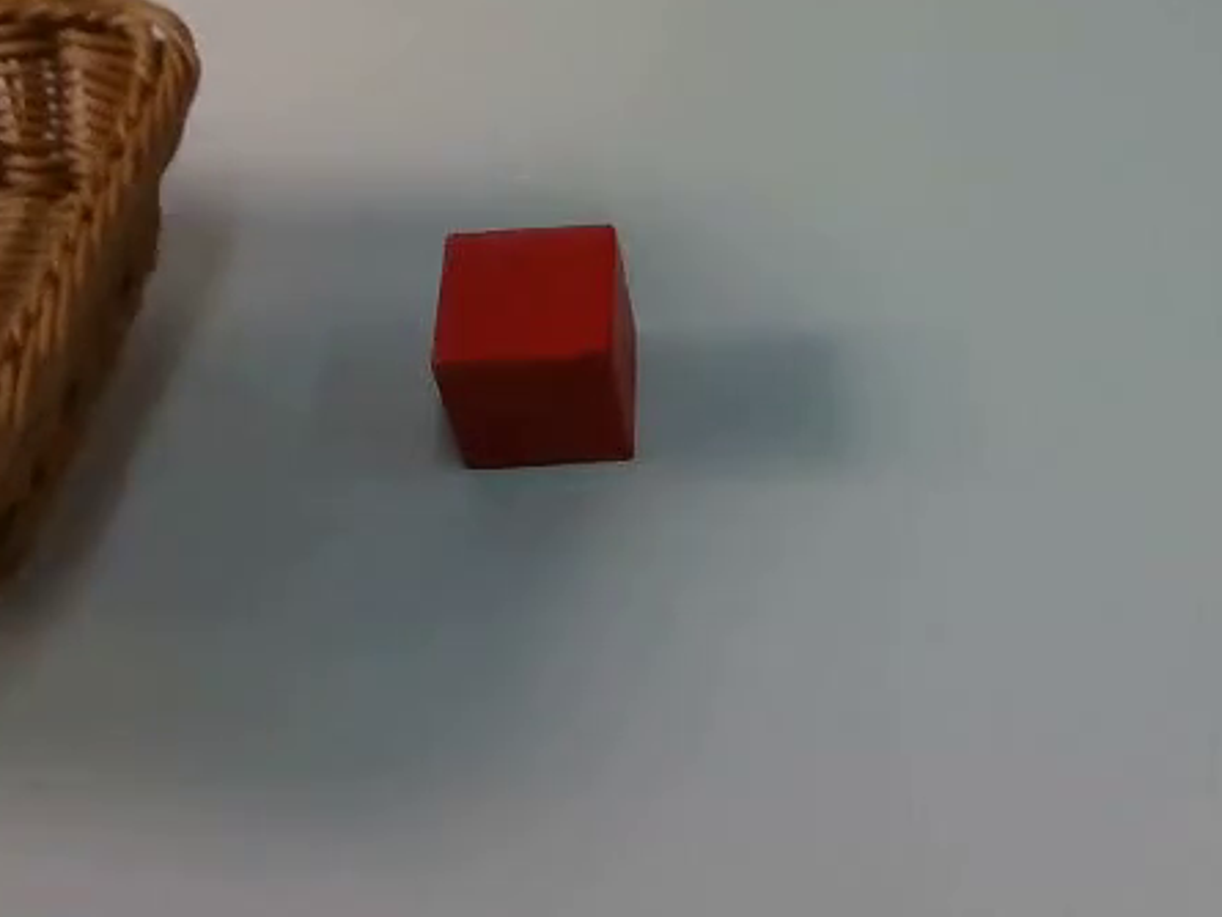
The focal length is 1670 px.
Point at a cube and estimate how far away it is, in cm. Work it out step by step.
Pixel: (534, 344)
Edges: (528, 228), (538, 464)
Size in pixels = sqrt((538 - 528)^2 + (464 - 228)^2) = 236 px
Physical size ≈ 6.8 cm
Depth = focal length * physical size / size in pixels = 1670 * 6.8 / 236 = 48.1 cm
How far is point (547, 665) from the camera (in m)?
0.44
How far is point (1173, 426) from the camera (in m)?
0.48
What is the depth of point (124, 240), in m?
0.47
